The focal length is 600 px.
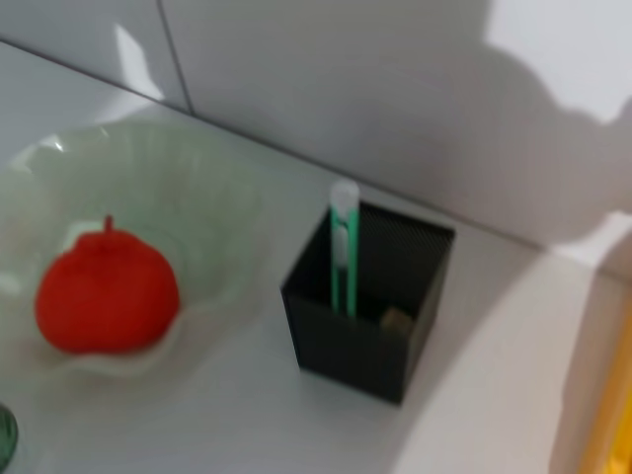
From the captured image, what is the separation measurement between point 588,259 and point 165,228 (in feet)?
1.020

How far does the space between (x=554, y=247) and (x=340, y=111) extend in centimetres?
18.1

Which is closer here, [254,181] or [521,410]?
[521,410]

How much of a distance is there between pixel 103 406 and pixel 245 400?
92 mm

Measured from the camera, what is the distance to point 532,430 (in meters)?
0.360

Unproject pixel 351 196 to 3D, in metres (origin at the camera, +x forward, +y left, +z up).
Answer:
(0.322, -0.015, 0.023)

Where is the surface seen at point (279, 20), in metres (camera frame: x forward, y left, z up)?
(0.397, 0.028, 0.144)

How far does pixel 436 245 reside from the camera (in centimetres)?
32.8

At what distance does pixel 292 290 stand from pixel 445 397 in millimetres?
132

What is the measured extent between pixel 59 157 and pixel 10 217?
0.187 feet

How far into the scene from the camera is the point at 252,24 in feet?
1.355

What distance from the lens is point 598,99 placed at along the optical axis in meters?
0.321

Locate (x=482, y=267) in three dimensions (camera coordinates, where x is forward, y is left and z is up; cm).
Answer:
(43.1, -11.5, -2.1)

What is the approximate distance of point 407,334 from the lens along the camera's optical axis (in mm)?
288

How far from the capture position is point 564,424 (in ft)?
1.184

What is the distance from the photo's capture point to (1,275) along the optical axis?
0.427m

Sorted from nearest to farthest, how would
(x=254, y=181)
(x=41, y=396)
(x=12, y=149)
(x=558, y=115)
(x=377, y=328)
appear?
1. (x=377, y=328)
2. (x=558, y=115)
3. (x=41, y=396)
4. (x=254, y=181)
5. (x=12, y=149)

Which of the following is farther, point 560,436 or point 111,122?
point 111,122

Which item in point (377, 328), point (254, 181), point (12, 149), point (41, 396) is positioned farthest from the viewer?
point (12, 149)

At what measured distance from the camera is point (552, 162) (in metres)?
0.370

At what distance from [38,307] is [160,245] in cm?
10.6

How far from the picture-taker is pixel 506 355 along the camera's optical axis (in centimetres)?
38.9
